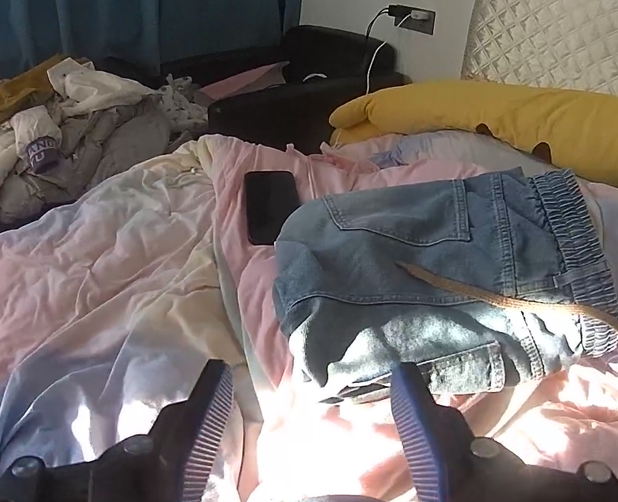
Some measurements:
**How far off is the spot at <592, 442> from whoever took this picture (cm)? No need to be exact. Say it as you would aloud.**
Twenty-eight centimetres

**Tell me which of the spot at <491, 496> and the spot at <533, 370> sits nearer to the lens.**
The spot at <491, 496>

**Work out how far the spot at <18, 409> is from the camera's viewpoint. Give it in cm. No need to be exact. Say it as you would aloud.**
Thirty-one centimetres

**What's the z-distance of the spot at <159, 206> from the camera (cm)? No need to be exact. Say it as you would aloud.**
Fifty-eight centimetres

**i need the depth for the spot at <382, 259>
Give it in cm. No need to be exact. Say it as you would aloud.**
Thirty-eight centimetres

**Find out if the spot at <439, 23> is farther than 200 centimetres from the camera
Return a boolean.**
False

